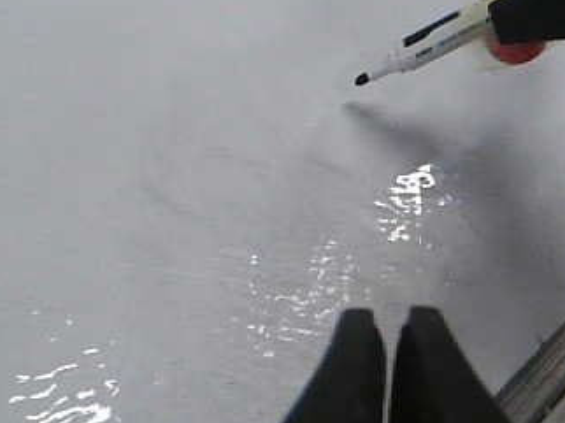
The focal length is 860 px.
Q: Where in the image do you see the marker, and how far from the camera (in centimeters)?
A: column 432, row 48, 37.7 cm
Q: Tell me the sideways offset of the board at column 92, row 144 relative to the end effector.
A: 10.7 cm left
